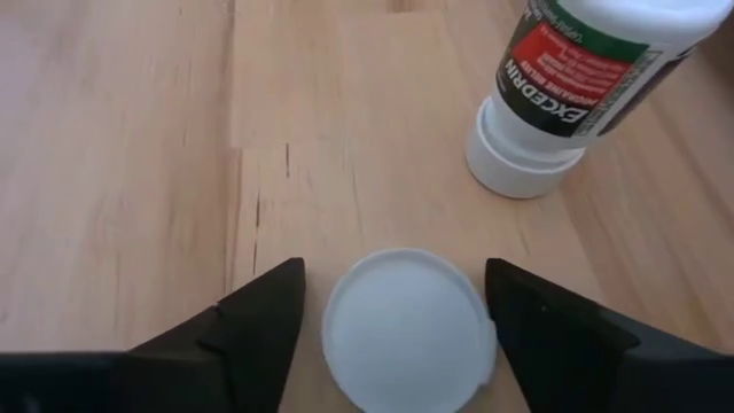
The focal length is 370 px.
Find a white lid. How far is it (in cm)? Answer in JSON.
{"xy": [408, 336], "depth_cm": 9.7}
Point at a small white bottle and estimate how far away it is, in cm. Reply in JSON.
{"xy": [594, 49], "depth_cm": 6.9}
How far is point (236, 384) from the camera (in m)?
0.06
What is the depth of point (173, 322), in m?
0.10
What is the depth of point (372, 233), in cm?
11.5
